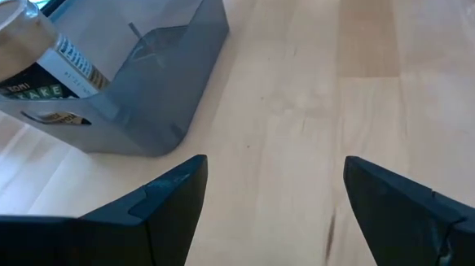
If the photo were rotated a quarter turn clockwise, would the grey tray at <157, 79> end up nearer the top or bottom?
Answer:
Top
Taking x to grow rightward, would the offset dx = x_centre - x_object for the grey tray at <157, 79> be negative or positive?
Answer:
Positive
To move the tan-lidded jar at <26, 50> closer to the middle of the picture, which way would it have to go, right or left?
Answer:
Right
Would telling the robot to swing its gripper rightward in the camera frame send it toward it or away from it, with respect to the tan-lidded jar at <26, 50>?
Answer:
Away from it
